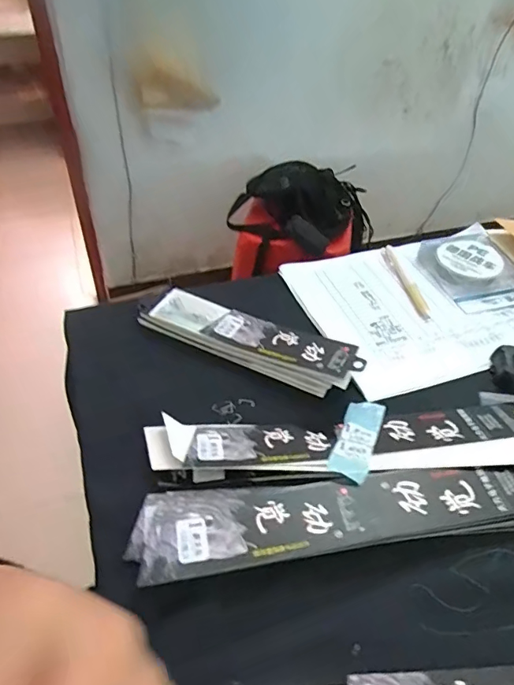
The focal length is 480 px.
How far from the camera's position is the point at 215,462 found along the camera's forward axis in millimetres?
373

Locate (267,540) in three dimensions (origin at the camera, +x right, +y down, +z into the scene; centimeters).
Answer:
(0.7, 13.7, 33.4)

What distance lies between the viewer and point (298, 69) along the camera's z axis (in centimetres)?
104.6

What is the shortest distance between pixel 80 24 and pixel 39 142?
153.1 cm

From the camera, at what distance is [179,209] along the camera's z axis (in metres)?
1.32

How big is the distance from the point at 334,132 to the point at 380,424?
3.565 ft

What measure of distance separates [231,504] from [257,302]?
0.917 ft

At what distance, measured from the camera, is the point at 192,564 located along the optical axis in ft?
1.04

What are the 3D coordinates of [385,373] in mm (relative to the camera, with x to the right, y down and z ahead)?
(124, 30, 466)

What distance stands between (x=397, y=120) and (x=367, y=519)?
1265mm

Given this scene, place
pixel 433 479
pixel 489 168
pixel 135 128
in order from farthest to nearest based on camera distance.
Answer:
pixel 489 168 → pixel 135 128 → pixel 433 479

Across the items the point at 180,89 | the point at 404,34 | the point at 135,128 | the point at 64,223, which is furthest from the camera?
the point at 64,223

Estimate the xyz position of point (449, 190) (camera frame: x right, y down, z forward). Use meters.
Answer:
(0.623, -0.493, 1.564)

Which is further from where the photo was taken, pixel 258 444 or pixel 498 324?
pixel 498 324

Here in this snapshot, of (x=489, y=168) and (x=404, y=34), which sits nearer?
(x=404, y=34)

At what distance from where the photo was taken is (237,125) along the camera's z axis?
1139 millimetres

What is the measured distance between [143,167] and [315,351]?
0.88 meters

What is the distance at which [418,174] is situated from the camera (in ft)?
4.93

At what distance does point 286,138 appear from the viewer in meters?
1.26

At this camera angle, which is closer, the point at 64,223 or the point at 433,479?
the point at 433,479

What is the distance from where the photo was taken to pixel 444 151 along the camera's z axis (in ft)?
4.78

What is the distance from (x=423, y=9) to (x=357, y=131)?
0.32m

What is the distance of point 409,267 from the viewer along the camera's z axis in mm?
577
